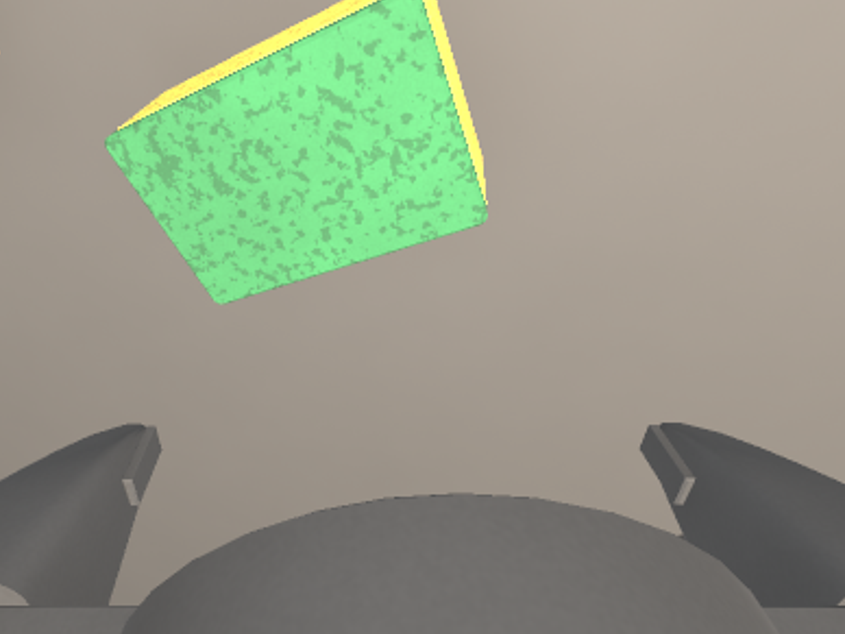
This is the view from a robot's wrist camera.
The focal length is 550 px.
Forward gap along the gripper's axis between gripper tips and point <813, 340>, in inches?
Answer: About 3.3 in along the axis.
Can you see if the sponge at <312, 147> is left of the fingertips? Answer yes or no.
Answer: yes
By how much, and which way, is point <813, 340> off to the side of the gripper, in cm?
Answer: From here, 15.8 cm to the right.
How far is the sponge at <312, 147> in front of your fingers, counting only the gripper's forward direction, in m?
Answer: About 0.057 m along the axis.
